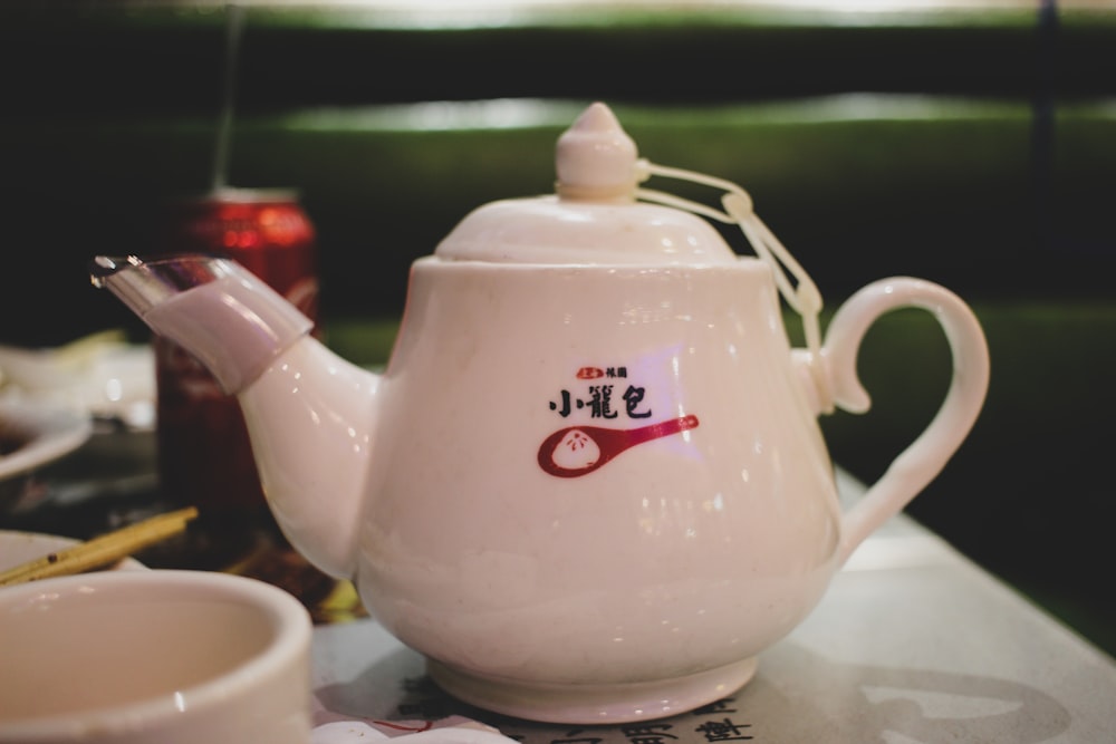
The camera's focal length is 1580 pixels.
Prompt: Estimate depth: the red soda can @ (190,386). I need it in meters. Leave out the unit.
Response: 0.529

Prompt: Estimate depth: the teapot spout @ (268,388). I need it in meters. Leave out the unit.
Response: 0.392

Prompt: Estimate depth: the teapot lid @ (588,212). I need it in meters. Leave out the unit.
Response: 0.392

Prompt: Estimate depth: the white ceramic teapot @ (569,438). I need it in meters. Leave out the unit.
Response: 0.366

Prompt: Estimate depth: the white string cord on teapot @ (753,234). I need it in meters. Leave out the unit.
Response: 0.422

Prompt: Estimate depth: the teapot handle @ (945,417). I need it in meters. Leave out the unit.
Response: 0.423

